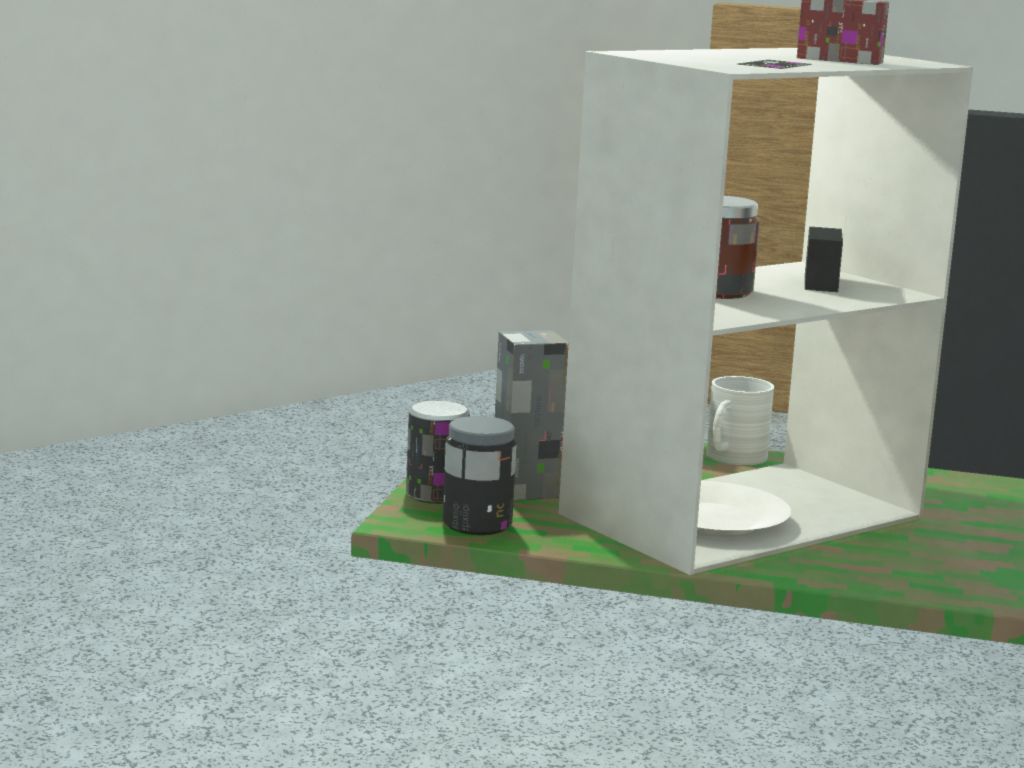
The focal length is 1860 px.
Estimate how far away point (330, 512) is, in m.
4.122
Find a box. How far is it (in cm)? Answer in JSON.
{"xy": [533, 407], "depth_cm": 223.1}
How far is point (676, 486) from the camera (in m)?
2.040
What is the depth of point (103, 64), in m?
4.354
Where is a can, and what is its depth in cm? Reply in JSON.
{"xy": [429, 448], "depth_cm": 220.9}
